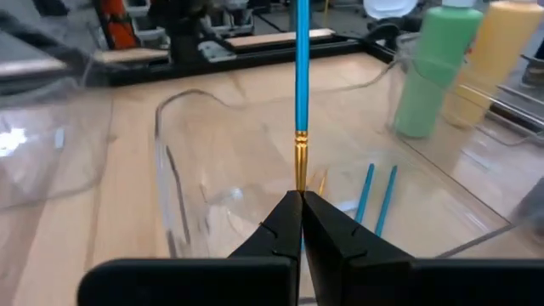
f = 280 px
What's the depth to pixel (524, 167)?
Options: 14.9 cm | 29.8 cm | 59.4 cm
29.8 cm

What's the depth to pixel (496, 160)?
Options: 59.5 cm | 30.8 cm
30.8 cm

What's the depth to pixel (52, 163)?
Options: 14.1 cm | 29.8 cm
29.8 cm

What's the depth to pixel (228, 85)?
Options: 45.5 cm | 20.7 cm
45.5 cm

